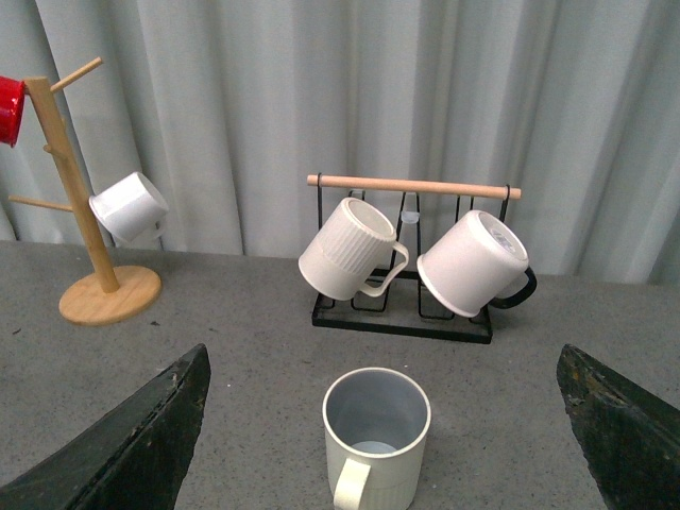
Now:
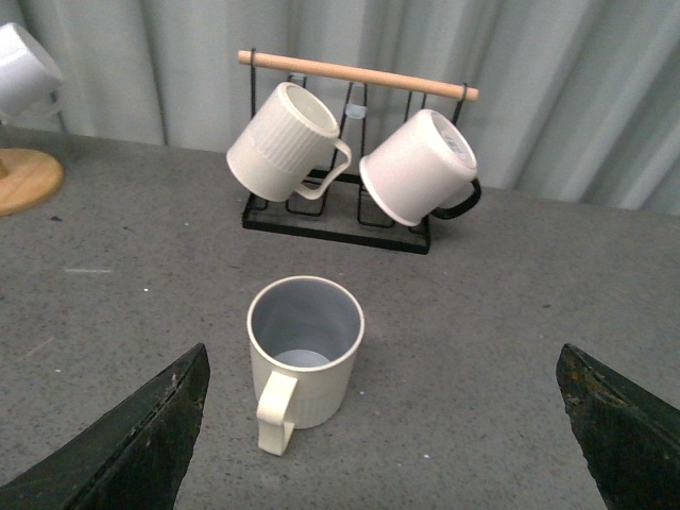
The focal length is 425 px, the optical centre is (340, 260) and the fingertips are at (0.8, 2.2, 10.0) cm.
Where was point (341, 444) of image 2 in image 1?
out of view
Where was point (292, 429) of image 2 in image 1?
out of view
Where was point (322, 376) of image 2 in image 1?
[394, 463]
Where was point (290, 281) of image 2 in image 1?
[359, 372]
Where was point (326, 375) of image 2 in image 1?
[398, 463]
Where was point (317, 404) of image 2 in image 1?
[390, 494]
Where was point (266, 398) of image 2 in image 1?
[341, 486]
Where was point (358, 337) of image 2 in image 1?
[426, 425]
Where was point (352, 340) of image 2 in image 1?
[420, 429]
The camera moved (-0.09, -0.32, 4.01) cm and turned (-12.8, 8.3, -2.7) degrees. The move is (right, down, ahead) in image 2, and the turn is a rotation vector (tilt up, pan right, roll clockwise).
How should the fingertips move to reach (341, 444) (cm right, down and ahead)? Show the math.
Same point in image 1: out of view, so can't triangulate
Estimated depth ~ 32.9 cm
Right of the camera ~ 0.1 cm
Down from the camera ~ 14.4 cm
From the fingertips = (right, down, depth) - fingertips = (0.1, 14.4, 32.9) - (0.8, 2.2, 10.0) = (-0.7, 12.2, 22.9) cm
Would closing now pinch that exact spot? no
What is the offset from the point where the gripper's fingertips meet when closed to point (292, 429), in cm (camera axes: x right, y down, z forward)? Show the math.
Same point in image 1: out of view, so can't triangulate
Estimated depth ~ 31.1 cm
Right of the camera = (x - centre x) * depth / focal length = (292 - 340) * 31.1 / 425 = -3.5 cm
Down from the camera = (y - centre y) * depth / focal length = (429 - 260) * 31.1 / 425 = 12.4 cm
From the fingertips = (right, down, depth) - fingertips = (-3.5, 12.4, 31.1) - (0.8, 2.2, 10.0) = (-4.3, 10.2, 21.1) cm
Would closing now pinch that exact spot? no
